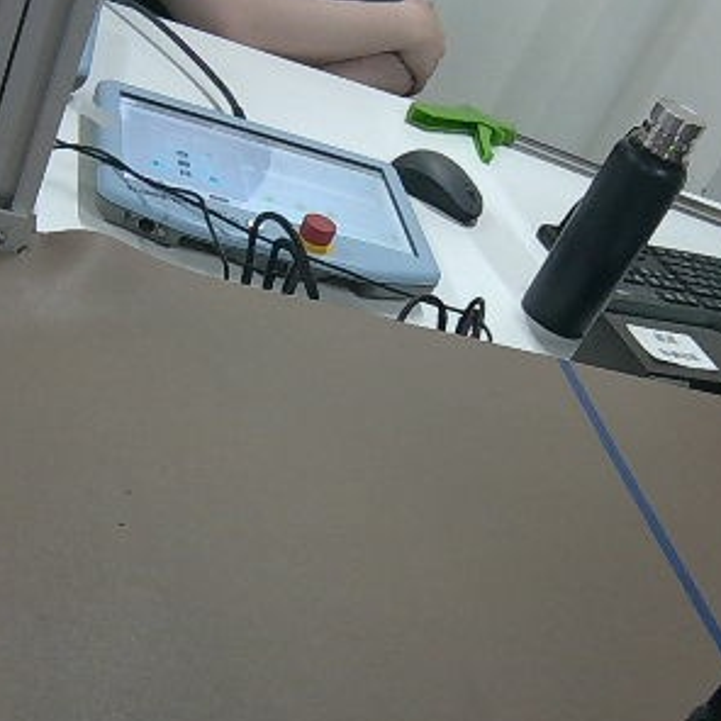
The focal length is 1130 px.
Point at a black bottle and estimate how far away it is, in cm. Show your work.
Pixel: (627, 200)
Endpoints: (545, 324), (686, 108)
Size in pixels = √((686 − 545)² + (324 − 108)²) = 258 px
Actual size ≈ 22.9 cm
Depth = focal length × actual size / size in pixels = 1130 × 22.9 / 258 = 100.3 cm
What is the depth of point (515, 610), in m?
0.548
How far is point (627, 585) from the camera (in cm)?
60.3
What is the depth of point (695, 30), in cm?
241.3
